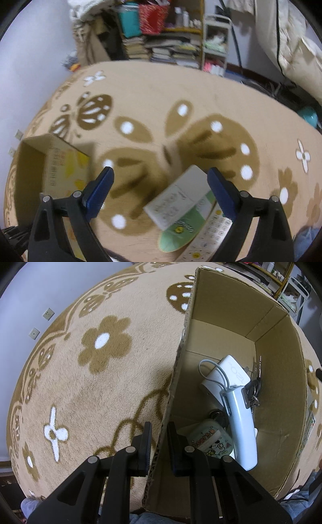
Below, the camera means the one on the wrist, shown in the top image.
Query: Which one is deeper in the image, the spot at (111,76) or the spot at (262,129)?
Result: The spot at (111,76).
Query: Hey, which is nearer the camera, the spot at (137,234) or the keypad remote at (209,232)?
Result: The keypad remote at (209,232).
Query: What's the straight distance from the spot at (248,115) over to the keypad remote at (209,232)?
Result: 0.247 m.
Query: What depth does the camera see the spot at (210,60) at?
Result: 0.860 m.
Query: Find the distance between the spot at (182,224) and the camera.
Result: 0.146 m.
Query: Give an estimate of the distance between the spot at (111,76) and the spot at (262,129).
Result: 0.451 m.
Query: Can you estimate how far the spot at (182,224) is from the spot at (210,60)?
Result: 1.113 m.
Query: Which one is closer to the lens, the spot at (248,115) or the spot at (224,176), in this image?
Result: The spot at (224,176).
